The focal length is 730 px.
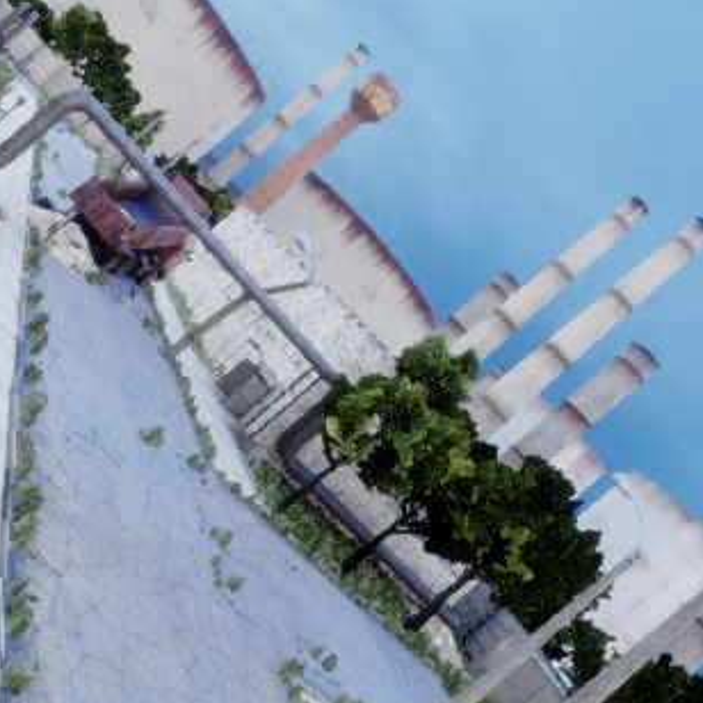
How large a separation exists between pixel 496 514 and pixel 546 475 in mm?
3920

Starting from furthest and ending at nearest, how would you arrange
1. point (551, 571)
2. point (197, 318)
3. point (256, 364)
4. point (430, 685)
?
point (197, 318), point (256, 364), point (551, 571), point (430, 685)

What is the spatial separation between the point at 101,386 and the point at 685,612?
16010mm

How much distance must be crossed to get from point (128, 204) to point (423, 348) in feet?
57.6

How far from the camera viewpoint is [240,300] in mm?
31974

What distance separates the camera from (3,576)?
10638 millimetres

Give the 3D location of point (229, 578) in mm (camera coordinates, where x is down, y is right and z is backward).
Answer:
(5793, -3204, -18837)

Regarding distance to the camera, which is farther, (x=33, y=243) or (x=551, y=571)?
(x=551, y=571)

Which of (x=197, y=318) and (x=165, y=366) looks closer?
(x=165, y=366)

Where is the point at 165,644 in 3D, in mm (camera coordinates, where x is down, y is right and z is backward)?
(5508, -3560, -13815)

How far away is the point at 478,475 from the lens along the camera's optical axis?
97.2ft

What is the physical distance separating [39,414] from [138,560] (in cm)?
403

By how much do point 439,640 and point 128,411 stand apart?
23.4 meters

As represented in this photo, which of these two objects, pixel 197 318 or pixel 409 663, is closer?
pixel 409 663

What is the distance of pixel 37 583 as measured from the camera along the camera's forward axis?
37.9ft

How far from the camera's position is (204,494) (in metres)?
22.8

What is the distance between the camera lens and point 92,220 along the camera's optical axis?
31.5m

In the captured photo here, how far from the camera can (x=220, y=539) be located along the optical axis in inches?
808

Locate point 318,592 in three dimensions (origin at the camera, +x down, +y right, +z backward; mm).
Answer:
(8475, -1276, -26233)

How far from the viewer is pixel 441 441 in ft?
99.8

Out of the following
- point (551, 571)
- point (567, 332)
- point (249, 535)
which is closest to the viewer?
point (249, 535)

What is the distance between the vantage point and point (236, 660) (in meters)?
16.1

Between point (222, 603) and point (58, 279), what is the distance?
1431 centimetres
